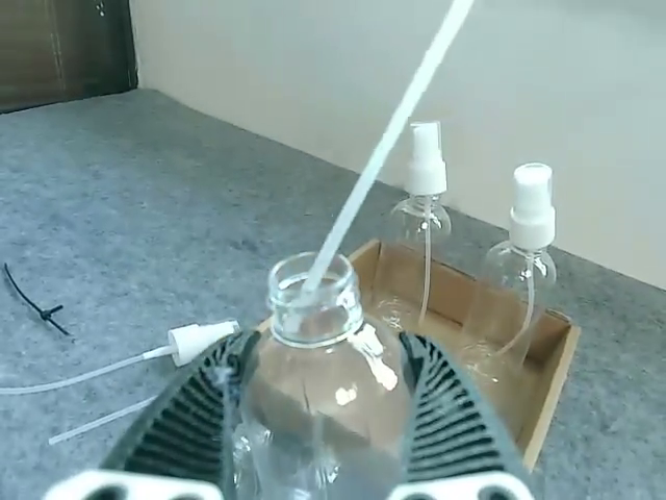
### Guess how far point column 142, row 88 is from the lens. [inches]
28.3 in

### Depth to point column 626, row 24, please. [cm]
35.9 cm

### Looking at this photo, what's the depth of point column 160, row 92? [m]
0.703 m

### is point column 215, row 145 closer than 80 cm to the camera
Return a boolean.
true

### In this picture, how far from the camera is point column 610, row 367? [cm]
33.0 cm

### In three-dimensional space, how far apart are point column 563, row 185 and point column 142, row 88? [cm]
61.3 cm

